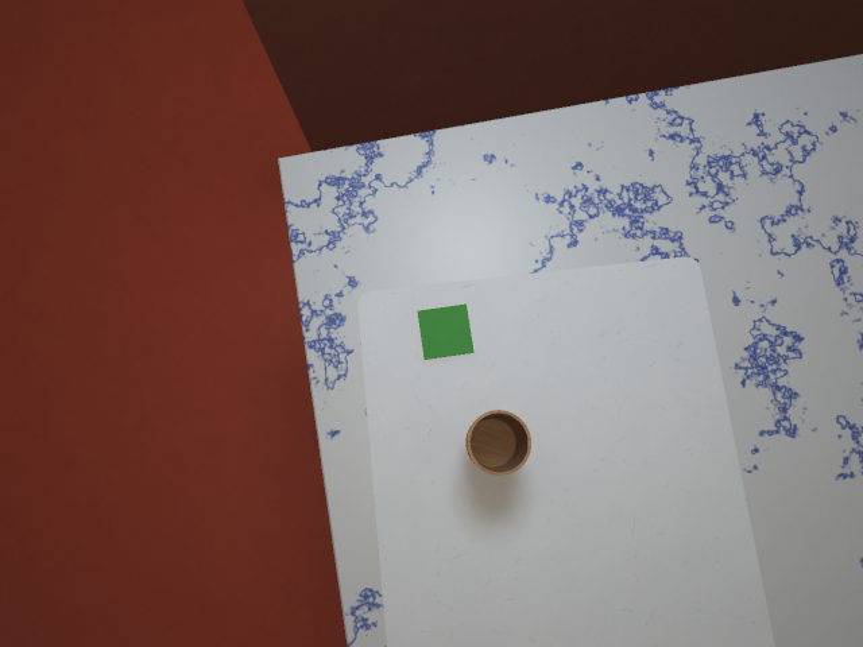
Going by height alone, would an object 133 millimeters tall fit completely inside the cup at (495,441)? No
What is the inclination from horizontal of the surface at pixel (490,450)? 0 degrees
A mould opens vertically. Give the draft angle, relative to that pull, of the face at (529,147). 90 degrees
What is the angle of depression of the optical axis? 79 degrees
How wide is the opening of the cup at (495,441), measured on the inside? 48 millimeters
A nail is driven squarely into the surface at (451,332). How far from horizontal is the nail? 90 degrees
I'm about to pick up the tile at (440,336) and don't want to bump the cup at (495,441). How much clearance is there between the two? 63 millimeters
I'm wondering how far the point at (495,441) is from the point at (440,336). 115 millimeters
